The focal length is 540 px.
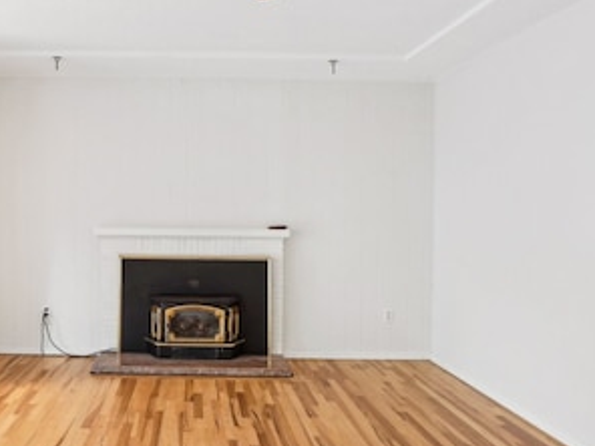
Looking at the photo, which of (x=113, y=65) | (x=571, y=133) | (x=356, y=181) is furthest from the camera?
(x=356, y=181)

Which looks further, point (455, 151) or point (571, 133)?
point (455, 151)

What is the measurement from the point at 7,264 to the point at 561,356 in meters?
4.44

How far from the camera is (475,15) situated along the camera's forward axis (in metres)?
3.75

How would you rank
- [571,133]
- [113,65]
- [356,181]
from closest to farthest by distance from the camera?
[571,133]
[113,65]
[356,181]

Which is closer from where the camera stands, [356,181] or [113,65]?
[113,65]

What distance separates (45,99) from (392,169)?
335 centimetres

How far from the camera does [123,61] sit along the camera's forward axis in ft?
14.3

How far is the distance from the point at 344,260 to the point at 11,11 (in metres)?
3.55

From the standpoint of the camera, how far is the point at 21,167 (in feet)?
15.5

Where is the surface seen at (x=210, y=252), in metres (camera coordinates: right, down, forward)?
(-0.84, 0.27, 4.98)

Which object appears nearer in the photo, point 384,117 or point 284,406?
point 284,406

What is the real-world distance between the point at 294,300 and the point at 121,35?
2.84 m

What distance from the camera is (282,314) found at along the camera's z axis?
17.0 feet

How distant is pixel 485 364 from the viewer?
4.58 m

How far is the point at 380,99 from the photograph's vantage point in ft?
17.8

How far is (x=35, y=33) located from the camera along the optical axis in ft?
11.8

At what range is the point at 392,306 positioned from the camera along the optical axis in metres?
5.43

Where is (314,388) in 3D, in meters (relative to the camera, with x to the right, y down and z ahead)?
(0.10, 1.31, 4.39)

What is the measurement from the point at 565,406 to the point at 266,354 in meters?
2.32

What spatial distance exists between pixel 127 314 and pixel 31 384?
3.70 feet

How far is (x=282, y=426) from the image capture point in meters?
3.55

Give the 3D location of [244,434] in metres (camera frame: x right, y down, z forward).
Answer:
(-0.35, 1.32, 3.36)
